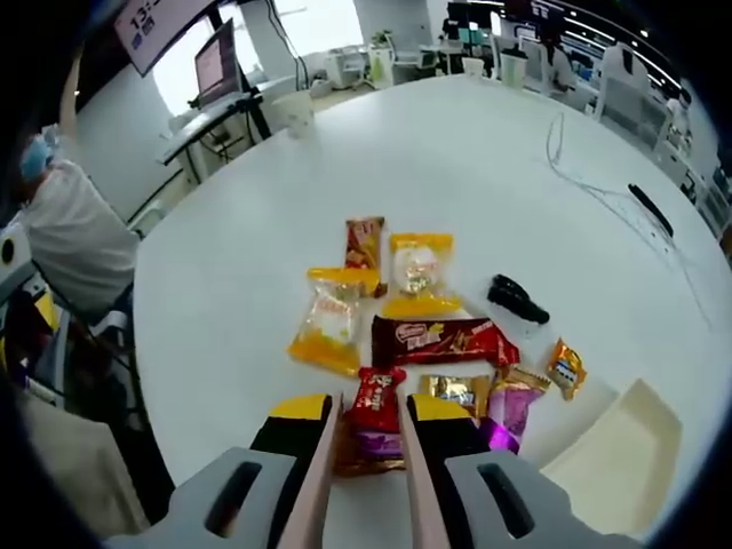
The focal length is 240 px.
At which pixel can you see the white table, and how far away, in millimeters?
(229, 275), 218 millimeters

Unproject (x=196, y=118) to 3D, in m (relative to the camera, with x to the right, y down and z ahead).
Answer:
(-0.560, -0.533, 0.487)

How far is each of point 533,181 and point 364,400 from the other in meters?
0.292

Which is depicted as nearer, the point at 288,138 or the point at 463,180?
the point at 463,180

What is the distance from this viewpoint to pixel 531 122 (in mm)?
322

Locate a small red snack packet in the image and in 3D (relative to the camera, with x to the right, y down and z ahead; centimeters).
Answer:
[375, 398], at (0.3, 6.3, 12.3)

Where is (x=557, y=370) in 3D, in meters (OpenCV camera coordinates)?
(0.122, 0.056, 0.116)

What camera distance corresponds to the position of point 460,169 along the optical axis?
24.7 centimetres

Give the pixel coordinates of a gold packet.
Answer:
(565,367)

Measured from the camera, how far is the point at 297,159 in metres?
0.324

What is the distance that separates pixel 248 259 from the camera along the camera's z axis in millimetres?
225

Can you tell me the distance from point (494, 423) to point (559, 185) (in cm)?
28.3

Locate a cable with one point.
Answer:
[595, 189]

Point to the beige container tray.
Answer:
[612, 458]

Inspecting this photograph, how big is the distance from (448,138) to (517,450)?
36.5 centimetres

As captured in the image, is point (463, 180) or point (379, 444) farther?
point (463, 180)

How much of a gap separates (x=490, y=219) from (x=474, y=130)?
21.5 cm

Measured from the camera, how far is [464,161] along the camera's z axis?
0.256 metres

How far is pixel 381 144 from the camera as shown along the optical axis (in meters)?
0.304

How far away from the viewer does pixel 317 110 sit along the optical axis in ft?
8.888

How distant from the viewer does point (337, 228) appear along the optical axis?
0.224 m

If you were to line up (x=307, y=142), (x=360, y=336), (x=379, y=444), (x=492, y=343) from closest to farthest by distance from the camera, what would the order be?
(x=379, y=444) < (x=492, y=343) < (x=360, y=336) < (x=307, y=142)

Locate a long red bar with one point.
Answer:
(447, 339)
